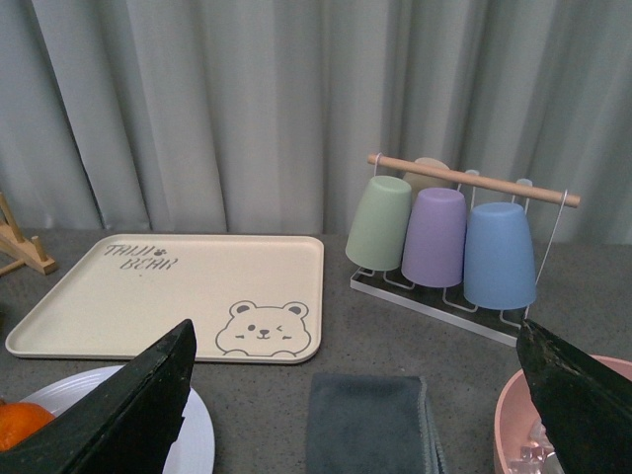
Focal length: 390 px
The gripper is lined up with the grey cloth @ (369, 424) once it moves 43 millimeters to the right and 272 millimeters down.
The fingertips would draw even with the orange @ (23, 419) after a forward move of 134 millimeters.
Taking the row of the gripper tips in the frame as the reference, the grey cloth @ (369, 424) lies below it.
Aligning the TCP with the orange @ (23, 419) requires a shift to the left.
